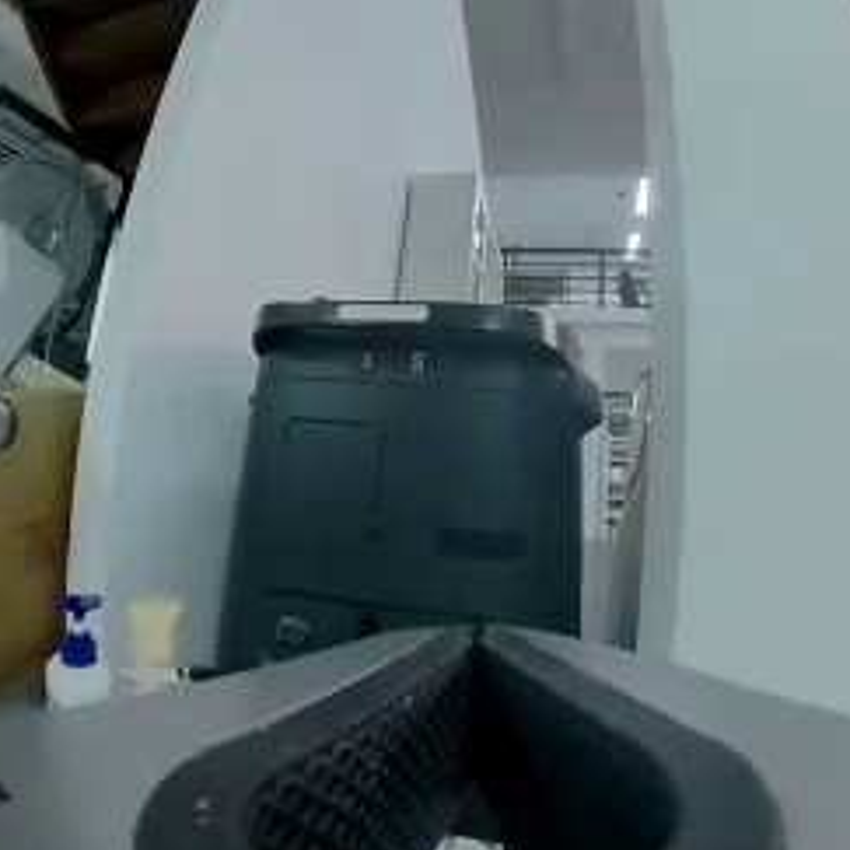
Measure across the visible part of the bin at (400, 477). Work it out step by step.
Actual size: about 52.4 cm
Edges: (243, 474), (581, 506)
Size in pixels = sqrt((581 - 243)^2 + (506 - 474)^2) = 340 px
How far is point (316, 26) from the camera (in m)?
1.230
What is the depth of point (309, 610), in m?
0.711
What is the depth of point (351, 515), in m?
0.731
